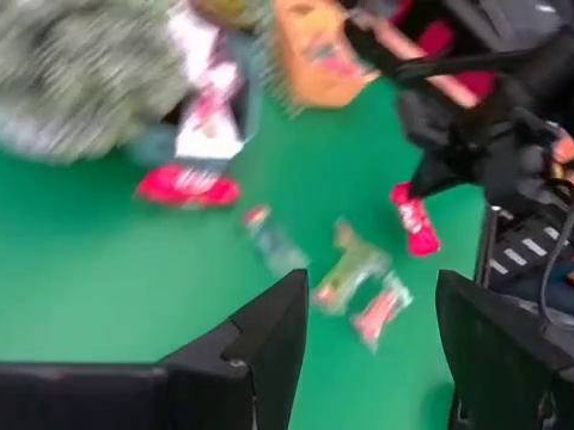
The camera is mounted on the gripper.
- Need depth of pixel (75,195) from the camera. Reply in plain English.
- Roughly 31.1 cm from the viewpoint.
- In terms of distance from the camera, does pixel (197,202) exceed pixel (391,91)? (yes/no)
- No
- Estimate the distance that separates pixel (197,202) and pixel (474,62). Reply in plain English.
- My estimate is 44.4 cm.
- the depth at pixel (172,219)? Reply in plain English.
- I'd say 33.2 cm.
